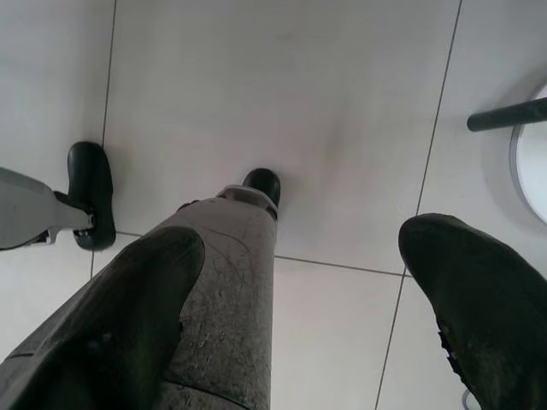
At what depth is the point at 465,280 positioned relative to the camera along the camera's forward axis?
74 millimetres

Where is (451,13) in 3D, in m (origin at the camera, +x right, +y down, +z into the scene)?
(0.278, -0.295, 0.533)

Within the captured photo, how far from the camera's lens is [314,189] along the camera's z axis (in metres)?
0.57

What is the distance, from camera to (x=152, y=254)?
0.08 m

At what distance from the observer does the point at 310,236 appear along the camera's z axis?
58.2cm

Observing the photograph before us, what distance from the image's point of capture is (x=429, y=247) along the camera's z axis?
0.09 meters

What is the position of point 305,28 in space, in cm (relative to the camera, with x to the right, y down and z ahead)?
(5.1, -27.4, 54.0)

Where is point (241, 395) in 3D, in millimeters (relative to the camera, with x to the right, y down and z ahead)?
(-8, 49, 87)

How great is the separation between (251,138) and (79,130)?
292 millimetres

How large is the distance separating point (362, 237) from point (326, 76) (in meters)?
0.27

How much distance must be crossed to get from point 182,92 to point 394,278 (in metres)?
0.48

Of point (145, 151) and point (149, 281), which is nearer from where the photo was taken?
point (149, 281)

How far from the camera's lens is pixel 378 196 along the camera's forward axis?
22.39 inches

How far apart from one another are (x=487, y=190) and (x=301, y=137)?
12.48 inches

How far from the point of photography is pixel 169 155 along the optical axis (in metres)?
0.58

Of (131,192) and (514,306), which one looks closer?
(514,306)

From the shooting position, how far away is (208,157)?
1.889ft

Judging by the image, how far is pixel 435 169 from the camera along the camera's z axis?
561 millimetres

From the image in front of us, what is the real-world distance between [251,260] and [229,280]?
0.112 feet

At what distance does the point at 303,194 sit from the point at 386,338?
0.30 m

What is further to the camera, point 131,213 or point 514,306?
point 131,213
